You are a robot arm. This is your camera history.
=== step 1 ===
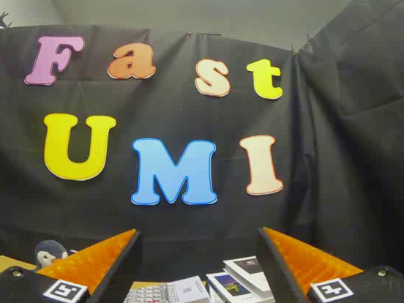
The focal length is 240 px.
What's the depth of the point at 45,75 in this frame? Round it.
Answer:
96 cm
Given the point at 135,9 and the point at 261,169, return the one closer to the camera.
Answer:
The point at 261,169
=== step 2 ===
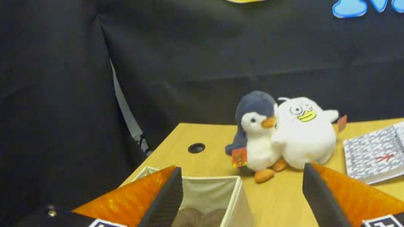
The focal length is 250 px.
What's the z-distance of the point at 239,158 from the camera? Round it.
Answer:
57 cm
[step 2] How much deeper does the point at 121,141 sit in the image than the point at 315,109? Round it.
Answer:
56 cm
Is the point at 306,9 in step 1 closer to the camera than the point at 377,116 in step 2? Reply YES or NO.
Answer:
NO
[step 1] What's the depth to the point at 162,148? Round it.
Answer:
101 cm
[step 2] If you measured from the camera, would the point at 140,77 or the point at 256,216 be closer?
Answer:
The point at 256,216
